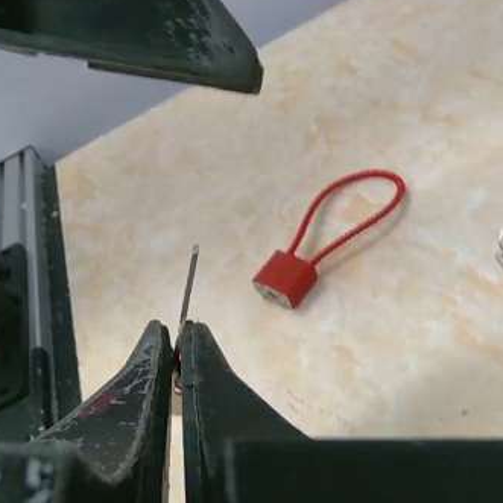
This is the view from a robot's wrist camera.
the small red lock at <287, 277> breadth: 3 centimeters
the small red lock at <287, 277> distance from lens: 40 centimeters
